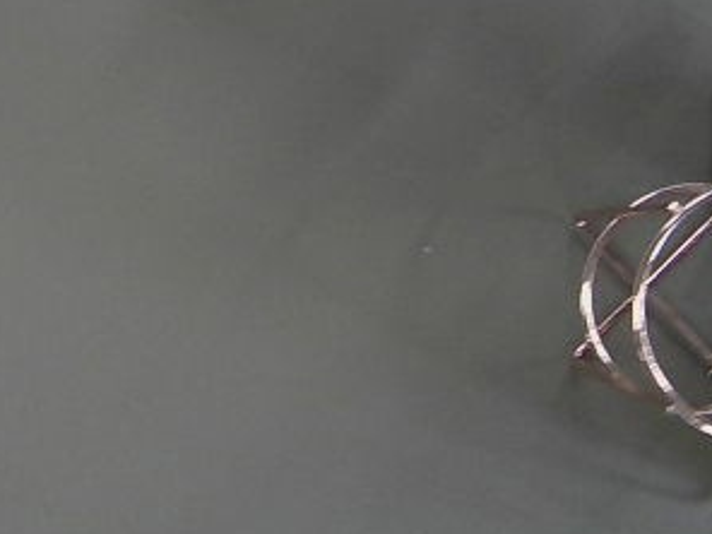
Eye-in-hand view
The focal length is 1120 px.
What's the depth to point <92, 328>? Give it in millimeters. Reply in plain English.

Seen from the camera, point <92, 328> lies at a depth of 483 mm.

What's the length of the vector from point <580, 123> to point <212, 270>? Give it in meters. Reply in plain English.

The vector from point <580, 123> to point <212, 270> has a length of 0.174 m.

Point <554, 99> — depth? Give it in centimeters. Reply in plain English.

From the viewpoint of this photo, point <554, 99> is 49.8 cm away.

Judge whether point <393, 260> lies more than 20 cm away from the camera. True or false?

true

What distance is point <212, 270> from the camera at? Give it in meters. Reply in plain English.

The depth of point <212, 270> is 0.487 m.

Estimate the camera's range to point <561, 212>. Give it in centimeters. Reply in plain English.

From the viewpoint of this photo, point <561, 212> is 50.0 cm away.

